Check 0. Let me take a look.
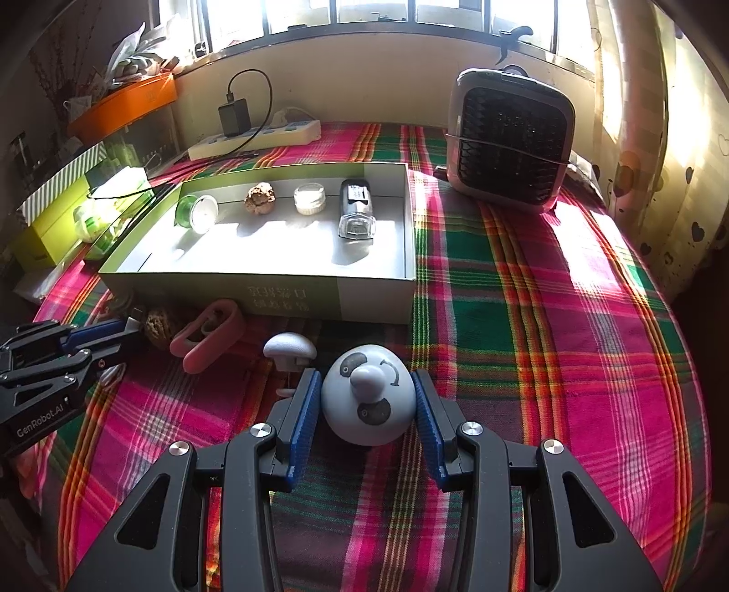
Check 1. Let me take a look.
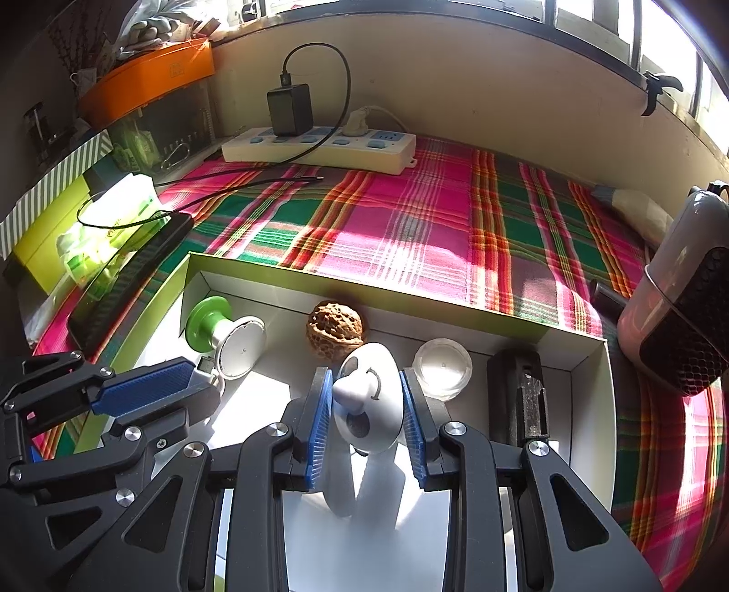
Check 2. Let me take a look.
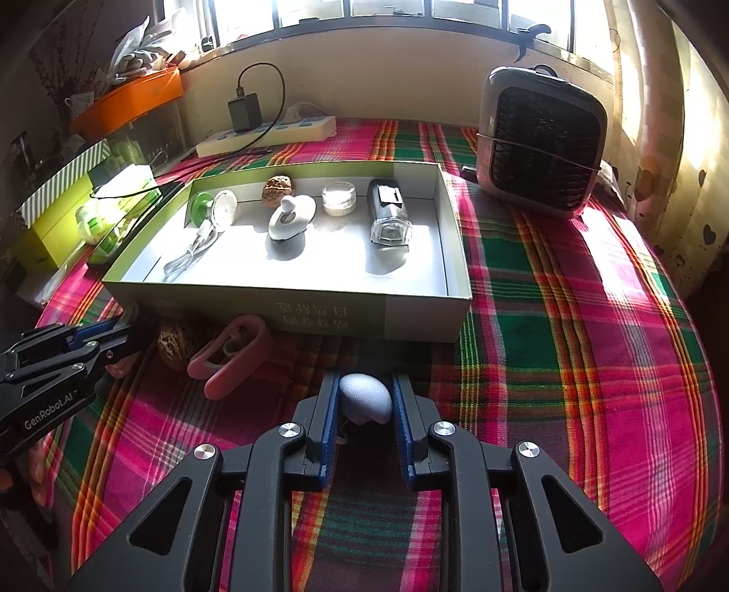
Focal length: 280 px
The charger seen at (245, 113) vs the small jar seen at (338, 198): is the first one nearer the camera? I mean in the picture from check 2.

no

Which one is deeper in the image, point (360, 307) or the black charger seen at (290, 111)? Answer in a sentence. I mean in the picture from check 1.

Of the black charger seen at (290, 111) and point (360, 307), the camera is farther from the black charger seen at (290, 111).

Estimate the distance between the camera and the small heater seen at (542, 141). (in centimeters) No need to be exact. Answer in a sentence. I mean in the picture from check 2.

Along the camera's viewing axis, the small heater seen at (542, 141) is 16 centimetres out.

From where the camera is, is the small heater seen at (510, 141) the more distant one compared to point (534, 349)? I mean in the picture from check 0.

yes

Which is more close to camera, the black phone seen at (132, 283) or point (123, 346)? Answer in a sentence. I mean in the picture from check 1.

Checking the black phone seen at (132, 283) against point (123, 346), the one with less depth is point (123, 346).

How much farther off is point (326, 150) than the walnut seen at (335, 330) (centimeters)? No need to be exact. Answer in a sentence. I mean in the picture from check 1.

Point (326, 150) is more remote from the camera than the walnut seen at (335, 330) by 15 centimetres.

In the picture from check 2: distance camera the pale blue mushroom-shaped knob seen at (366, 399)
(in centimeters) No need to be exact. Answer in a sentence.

The camera is separated from the pale blue mushroom-shaped knob seen at (366, 399) by 10 centimetres.

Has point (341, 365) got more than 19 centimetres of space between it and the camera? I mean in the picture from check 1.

no

